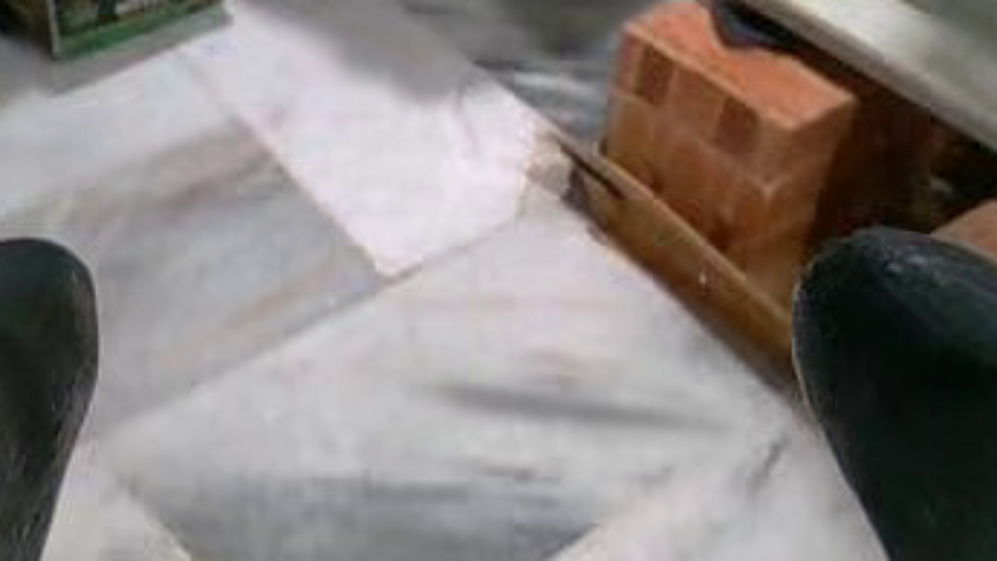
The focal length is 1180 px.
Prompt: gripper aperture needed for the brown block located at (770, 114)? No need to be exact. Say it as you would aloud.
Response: Nine centimetres

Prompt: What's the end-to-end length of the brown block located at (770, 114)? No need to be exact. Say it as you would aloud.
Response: Twenty-one centimetres

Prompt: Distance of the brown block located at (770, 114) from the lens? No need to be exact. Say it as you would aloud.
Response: Ninety-nine centimetres

